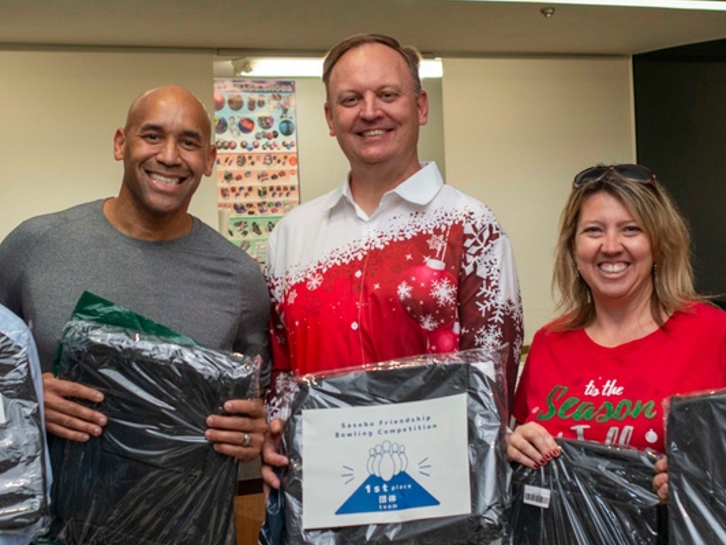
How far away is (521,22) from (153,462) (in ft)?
14.7

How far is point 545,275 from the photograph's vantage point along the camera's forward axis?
7044 mm

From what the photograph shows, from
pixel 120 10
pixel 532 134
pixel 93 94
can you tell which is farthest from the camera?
pixel 532 134

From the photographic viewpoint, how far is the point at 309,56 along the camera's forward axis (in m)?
6.48

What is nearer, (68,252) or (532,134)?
(68,252)

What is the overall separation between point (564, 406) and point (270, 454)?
0.50 meters

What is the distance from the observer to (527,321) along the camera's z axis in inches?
269

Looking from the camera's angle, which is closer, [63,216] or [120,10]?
[63,216]

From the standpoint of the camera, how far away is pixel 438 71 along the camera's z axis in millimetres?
6816

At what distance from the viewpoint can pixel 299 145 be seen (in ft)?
21.3

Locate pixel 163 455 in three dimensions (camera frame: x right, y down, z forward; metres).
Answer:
(-0.33, 0.30, 1.91)

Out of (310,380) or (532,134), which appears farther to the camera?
(532,134)

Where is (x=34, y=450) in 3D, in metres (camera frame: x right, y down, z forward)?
(-0.50, 0.27, 1.80)

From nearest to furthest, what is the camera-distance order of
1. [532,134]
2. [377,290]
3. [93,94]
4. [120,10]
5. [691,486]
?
[691,486], [377,290], [120,10], [93,94], [532,134]

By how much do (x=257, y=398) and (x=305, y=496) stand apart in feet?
0.62

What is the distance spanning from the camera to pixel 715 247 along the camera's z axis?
22.5 ft

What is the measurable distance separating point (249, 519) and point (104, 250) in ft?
2.68

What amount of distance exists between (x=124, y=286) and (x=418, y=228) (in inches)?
20.9

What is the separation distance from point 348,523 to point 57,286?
0.66m

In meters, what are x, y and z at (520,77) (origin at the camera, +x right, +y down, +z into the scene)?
(0.94, -1.17, 7.02)

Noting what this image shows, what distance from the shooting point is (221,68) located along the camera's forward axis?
6.26m

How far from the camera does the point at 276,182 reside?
646 centimetres

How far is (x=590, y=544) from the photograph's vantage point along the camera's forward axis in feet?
6.11
